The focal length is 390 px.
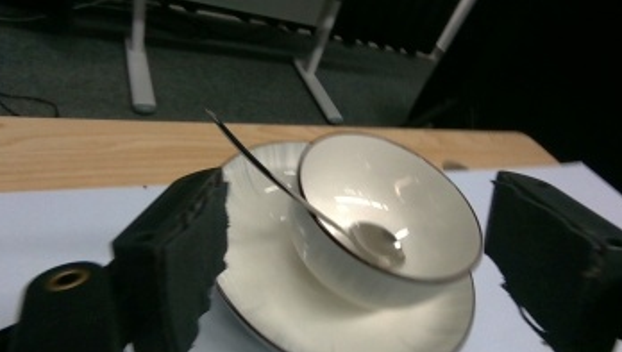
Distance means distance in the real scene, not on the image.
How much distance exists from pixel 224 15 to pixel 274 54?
1.163 ft

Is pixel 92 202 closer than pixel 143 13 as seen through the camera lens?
Yes

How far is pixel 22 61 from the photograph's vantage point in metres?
1.29

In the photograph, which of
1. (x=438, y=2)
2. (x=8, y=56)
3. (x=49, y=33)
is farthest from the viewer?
(x=438, y=2)

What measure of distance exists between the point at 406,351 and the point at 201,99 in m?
1.40

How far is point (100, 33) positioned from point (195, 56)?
36.8 cm

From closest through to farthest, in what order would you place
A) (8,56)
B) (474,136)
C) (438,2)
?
(474,136), (8,56), (438,2)

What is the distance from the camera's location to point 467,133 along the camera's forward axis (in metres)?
0.55

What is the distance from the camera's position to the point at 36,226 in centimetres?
21.0

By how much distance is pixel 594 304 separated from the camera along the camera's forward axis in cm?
7.0

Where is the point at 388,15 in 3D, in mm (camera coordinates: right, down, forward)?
(477, -986, 2376)

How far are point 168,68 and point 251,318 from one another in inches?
60.57

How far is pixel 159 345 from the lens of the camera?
69 mm

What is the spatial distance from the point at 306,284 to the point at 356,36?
7.798 ft

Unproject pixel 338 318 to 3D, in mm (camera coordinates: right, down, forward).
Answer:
(16, 82, 220)

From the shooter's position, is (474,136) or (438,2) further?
(438,2)

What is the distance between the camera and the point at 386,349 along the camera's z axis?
21.3 cm

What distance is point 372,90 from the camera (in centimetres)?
205.8

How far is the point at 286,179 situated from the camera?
0.898 feet

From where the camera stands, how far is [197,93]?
4.876ft

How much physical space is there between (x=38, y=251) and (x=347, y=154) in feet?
0.58

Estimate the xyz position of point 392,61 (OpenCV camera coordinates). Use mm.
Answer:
(521, -731, 2477)

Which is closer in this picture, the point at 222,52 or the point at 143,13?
the point at 143,13
